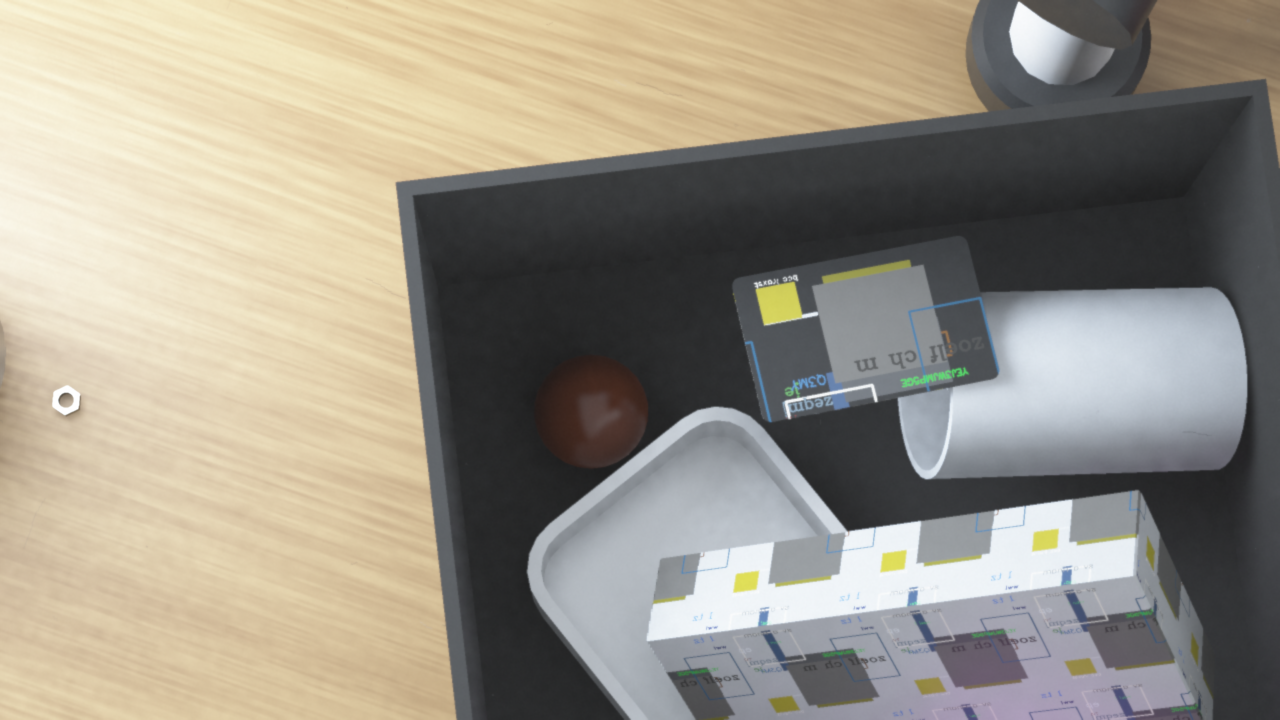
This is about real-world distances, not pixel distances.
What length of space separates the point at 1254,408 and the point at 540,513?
0.273 m

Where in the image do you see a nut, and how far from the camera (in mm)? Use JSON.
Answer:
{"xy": [58, 397], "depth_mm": 1457}

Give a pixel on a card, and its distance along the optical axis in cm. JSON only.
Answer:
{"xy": [865, 329], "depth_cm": 134.8}

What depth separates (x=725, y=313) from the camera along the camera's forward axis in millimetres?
1464

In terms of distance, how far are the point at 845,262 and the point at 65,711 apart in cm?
34.5

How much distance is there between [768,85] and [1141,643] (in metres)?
0.305

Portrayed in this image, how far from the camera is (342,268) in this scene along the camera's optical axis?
1.470m

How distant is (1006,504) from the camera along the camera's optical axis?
145.2 centimetres

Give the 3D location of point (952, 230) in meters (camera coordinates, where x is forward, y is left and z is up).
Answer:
(1.470, -0.120, 0.050)

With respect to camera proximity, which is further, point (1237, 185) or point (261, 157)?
point (261, 157)

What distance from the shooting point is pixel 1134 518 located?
1.276 m

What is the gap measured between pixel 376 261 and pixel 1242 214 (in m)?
0.336

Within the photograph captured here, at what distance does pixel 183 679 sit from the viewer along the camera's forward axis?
1444mm

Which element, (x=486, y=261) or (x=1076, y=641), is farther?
(x=486, y=261)

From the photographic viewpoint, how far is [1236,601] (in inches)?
56.94

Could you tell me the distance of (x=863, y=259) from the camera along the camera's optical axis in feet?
4.448

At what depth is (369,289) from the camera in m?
1.469

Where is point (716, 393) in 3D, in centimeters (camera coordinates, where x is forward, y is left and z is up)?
(145.9, -2.9, -1.3)
